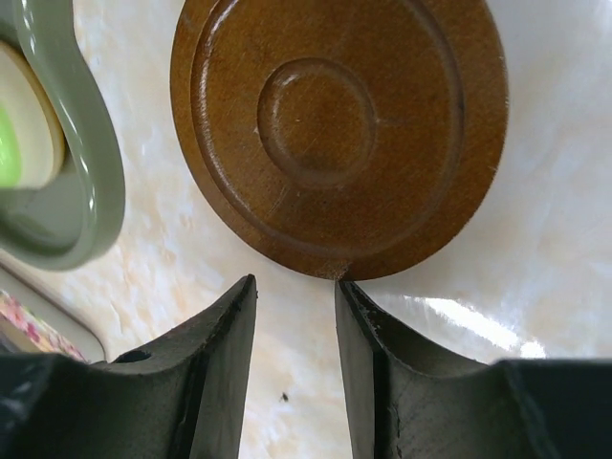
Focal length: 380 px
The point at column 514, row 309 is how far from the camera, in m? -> 0.124m
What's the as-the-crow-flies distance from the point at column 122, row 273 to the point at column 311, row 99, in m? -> 0.165m
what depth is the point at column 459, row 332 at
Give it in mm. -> 137mm
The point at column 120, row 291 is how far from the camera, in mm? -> 231mm
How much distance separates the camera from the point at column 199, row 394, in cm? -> 6.3cm
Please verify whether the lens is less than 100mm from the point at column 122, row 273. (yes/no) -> no
